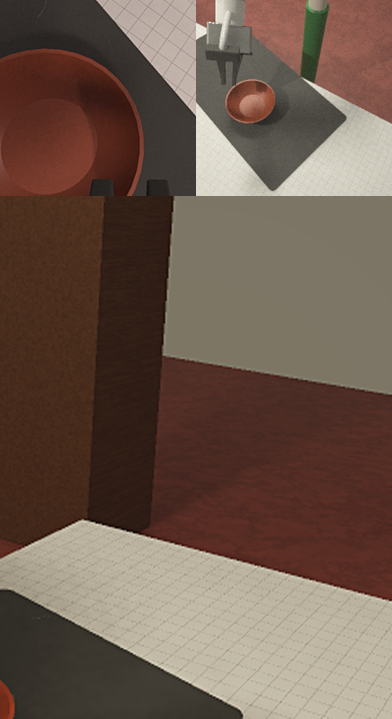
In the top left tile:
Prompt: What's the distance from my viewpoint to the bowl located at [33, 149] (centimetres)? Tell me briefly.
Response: Its depth is about 21.1cm.

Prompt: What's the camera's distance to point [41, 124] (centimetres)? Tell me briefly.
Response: Maybe 21.4cm.

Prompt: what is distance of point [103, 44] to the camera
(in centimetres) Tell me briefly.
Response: I'd estimate 23.1cm.

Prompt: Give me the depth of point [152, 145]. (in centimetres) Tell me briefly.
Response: Somewhere near 21.9cm.

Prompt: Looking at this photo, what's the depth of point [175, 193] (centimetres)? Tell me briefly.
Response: Close to 21.4cm.

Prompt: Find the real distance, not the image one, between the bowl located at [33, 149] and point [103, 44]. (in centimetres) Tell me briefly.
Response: I'd say 10.7cm.

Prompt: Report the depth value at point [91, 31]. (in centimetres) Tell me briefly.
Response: The camera is 23.2cm from point [91, 31].

